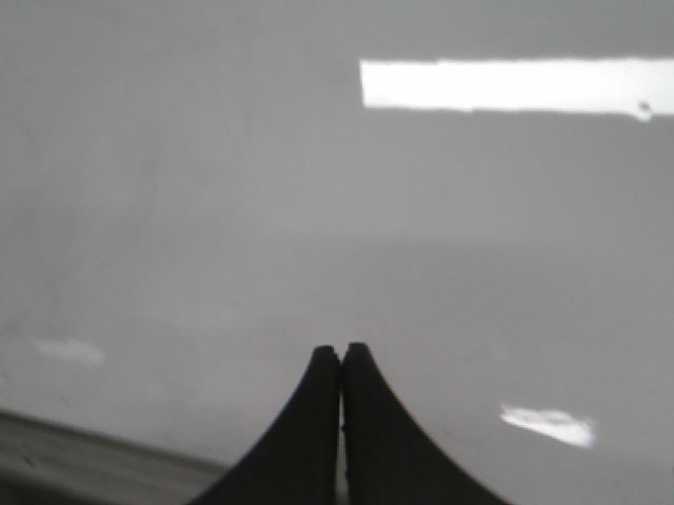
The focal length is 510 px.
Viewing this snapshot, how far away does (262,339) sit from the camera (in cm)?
18.2

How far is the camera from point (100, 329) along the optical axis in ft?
0.633

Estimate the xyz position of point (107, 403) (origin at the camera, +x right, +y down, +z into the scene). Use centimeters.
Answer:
(-8.4, 5.8, 18.6)

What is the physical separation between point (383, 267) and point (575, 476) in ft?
0.283

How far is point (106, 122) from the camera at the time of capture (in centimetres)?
20.7

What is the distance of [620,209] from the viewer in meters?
0.170

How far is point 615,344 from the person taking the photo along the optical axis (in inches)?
6.43

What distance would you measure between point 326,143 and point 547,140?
77 millimetres

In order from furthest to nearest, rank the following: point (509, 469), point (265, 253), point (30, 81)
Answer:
point (30, 81)
point (265, 253)
point (509, 469)

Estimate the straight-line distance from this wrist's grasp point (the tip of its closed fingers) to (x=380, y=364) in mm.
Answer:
59

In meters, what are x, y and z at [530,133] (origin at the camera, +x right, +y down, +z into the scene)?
(0.065, -0.037, 0.179)

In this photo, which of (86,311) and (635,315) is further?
(86,311)

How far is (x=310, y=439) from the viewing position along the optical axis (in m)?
0.076

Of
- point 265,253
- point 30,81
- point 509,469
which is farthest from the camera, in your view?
point 30,81

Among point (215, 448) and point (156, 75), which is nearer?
point (215, 448)

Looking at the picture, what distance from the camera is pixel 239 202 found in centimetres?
19.2

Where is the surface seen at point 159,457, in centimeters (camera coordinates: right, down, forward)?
(-6.1, 7.3, 17.6)

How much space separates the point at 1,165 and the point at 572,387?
230mm

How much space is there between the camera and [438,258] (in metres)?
0.177

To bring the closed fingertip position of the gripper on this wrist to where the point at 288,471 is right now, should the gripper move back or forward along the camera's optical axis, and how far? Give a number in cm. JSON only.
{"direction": "back", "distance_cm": 4.9}

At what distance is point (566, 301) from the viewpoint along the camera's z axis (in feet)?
0.551

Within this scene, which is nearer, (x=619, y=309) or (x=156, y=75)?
(x=619, y=309)

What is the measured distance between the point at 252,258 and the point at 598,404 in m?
0.124

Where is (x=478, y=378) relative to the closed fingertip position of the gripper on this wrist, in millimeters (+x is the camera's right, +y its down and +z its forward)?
(44, 13, 51)

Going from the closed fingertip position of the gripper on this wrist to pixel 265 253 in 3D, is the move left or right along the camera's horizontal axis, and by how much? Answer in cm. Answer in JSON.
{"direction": "left", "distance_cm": 2.8}

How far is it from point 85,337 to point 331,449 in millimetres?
151

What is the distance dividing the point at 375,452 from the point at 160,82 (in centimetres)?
17.9
